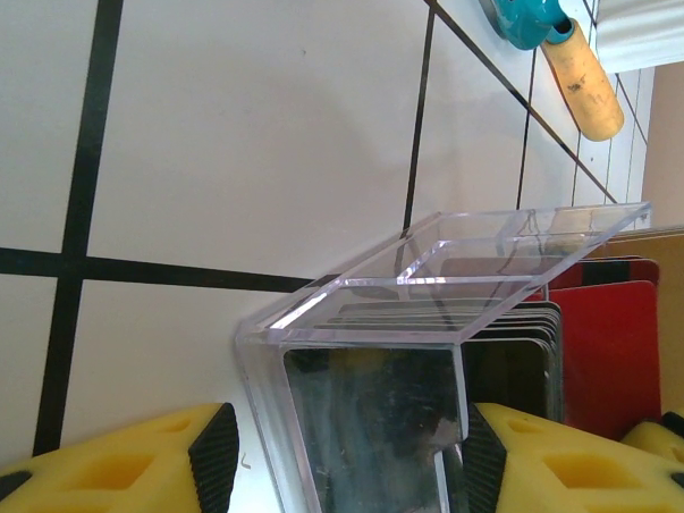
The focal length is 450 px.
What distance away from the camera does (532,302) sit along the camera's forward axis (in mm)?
104

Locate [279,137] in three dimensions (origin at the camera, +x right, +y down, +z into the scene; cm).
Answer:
(-1.5, -2.8, 10.7)

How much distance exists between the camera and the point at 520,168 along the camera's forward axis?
227 mm

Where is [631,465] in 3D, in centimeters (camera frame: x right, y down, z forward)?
(4.2, 3.1, 6.5)

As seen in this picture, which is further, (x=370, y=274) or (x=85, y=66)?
(x=370, y=274)

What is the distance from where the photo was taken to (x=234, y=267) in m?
0.100

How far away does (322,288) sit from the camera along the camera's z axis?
0.397 feet

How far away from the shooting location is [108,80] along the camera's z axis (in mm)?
77

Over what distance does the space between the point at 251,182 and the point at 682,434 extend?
4.96 inches

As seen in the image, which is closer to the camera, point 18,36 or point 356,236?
point 18,36

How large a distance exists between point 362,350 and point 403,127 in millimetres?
82

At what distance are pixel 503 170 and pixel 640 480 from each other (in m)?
0.167

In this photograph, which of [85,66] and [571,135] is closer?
[85,66]

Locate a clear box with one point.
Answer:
(456, 258)

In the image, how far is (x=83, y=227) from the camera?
76 millimetres

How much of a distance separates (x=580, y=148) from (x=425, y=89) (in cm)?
20.5

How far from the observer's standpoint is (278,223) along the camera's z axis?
0.109m

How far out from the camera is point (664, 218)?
0.555 metres
